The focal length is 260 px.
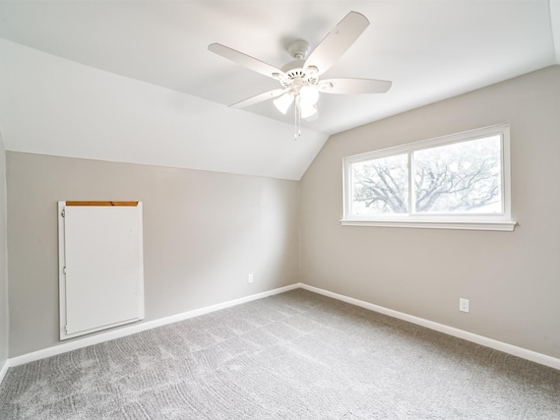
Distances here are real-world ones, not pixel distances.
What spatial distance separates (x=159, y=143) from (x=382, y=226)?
8.78 ft

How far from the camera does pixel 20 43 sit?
1.74 m

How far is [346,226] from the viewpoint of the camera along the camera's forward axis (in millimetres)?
3611

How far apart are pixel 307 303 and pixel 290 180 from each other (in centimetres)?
187

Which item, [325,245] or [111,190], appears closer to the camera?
[111,190]

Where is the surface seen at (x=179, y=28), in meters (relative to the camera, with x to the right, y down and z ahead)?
(-0.59, -1.08, 1.58)

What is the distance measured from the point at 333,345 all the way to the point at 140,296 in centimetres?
203

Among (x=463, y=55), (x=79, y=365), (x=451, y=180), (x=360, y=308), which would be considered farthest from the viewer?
(x=360, y=308)

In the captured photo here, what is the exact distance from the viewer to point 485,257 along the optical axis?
93.1 inches

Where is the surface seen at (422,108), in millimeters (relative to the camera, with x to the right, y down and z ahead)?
(1531, -1084, 2796)

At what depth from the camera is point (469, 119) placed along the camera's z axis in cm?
246

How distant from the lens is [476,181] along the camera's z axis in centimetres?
246

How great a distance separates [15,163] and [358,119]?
3.37 meters

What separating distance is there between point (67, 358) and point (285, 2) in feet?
10.3

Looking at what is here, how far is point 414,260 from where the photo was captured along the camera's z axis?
2874 mm

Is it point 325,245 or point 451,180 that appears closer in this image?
point 451,180

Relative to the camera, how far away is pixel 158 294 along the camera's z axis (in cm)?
297

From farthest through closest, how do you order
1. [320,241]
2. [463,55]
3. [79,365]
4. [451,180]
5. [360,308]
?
[320,241] → [360,308] → [451,180] → [79,365] → [463,55]

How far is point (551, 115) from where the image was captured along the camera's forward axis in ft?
6.62

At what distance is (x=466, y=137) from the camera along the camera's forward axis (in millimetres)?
2495

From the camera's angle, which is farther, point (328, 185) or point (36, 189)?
point (328, 185)

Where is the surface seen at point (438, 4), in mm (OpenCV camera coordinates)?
(841, -1089, 1382)

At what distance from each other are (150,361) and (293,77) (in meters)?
2.49
